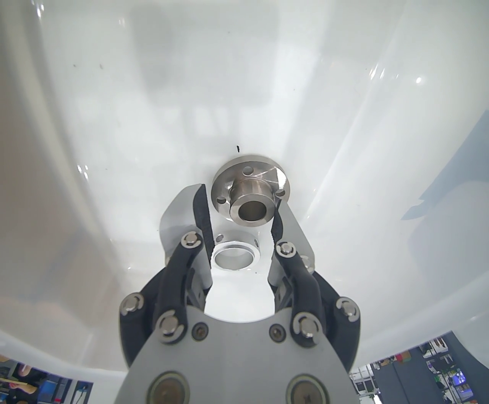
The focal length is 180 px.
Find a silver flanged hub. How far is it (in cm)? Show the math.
Pixel: (248, 187)
Edge pixels: (225, 216), (274, 161)
Size in the image = sqrt((274 - 225)**2 + (216 - 161)**2) = 74 px
Physical size ~ 5.2 cm
Distance from the camera = focal length * physical size / size in the image = 180 * 5.2 / 74 = 12.6 cm
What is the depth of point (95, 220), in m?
0.149
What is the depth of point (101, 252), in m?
0.169
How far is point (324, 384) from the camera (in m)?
0.047
